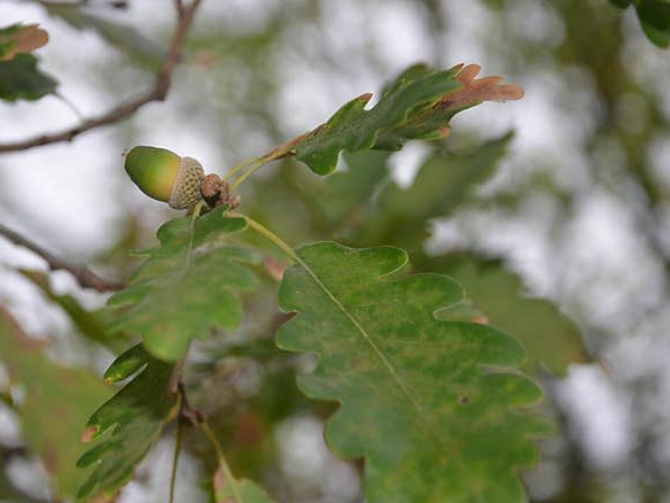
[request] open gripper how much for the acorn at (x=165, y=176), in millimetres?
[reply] About 11 millimetres.
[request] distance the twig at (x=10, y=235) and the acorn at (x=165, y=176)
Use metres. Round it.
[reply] About 0.08 metres.
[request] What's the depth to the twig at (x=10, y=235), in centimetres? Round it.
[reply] About 41 centimetres.
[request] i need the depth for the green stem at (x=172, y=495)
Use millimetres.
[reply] About 356 millimetres.
